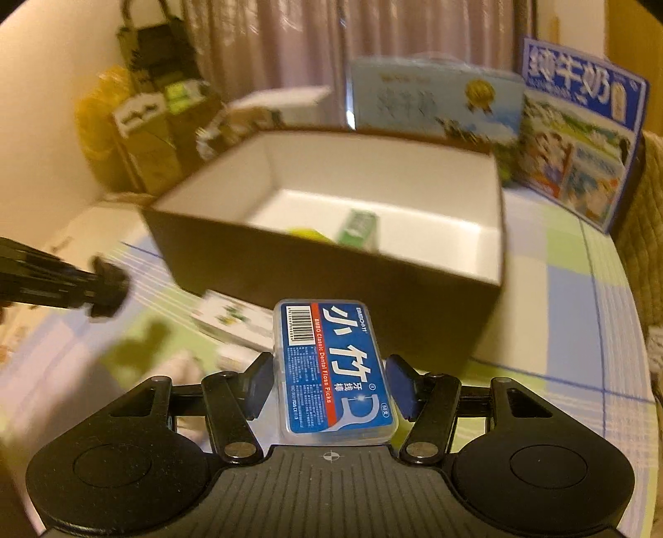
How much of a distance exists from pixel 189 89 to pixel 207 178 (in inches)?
47.80

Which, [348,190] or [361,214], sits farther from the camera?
[348,190]

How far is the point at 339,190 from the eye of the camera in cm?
45.2

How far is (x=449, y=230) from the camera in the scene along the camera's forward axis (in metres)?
0.388

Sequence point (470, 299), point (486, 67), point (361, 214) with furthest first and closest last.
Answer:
1. point (486, 67)
2. point (361, 214)
3. point (470, 299)

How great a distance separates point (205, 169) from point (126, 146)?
1.093m

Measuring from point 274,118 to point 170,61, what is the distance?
63.01 inches

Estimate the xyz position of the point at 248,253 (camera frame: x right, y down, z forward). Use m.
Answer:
(-0.066, -0.027, 0.243)

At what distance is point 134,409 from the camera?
0.226 ft

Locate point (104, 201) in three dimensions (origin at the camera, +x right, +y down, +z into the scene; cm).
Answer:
(-120.8, -45.5, 128.8)

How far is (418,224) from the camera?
402 mm

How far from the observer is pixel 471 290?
174mm

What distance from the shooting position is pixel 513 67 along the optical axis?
0.853 metres

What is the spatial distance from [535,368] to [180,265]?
37.5 centimetres

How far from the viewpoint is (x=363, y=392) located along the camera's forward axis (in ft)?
0.375

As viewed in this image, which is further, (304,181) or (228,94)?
(228,94)

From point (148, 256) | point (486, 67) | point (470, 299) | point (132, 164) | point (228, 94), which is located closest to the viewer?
point (470, 299)

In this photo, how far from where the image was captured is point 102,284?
0.725ft

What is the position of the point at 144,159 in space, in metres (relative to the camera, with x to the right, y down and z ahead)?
(-0.791, -0.543, 1.065)

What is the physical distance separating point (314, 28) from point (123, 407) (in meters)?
1.649

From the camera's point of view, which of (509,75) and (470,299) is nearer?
(470,299)

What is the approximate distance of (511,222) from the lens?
397 millimetres

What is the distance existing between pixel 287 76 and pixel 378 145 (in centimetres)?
137.0
